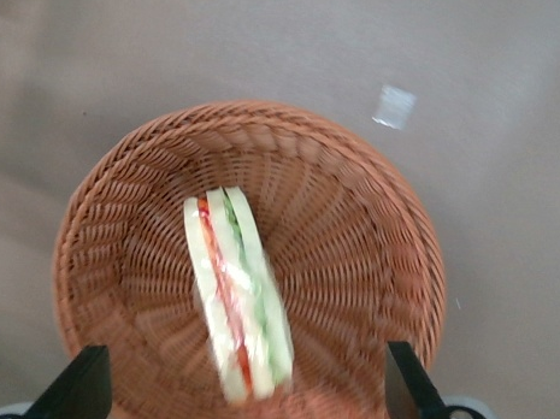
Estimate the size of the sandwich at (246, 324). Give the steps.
Actual size ≈ 15.1 cm
Edges: (213, 190), (265, 399)
Size in pixels = sqrt((265 - 213)^2 + (399 - 190)^2) = 215 px
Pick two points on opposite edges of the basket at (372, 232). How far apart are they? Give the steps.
Actual size ≈ 29.1 cm
Edges: (53, 281), (444, 281)
Size in pixels = 444 - 53 = 391 px
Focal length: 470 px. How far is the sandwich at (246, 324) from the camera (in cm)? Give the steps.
Distance from the camera = focal length * actual size / size in pixels = 470 * 15.1 / 215 = 33.0 cm
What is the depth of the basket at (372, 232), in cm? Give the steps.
Distance from the camera = focal length * actual size / size in pixels = 470 * 29.1 / 391 = 35.0 cm
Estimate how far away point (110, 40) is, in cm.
37.6
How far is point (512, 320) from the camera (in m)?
0.401
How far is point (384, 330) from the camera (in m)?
0.381
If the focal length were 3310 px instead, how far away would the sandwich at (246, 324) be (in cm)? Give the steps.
Distance from the camera = focal length * actual size / size in pixels = 3310 * 15.1 / 215 = 232.5 cm
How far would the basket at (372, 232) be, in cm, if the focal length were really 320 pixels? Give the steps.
Distance from the camera = focal length * actual size / size in pixels = 320 * 29.1 / 391 = 23.8 cm
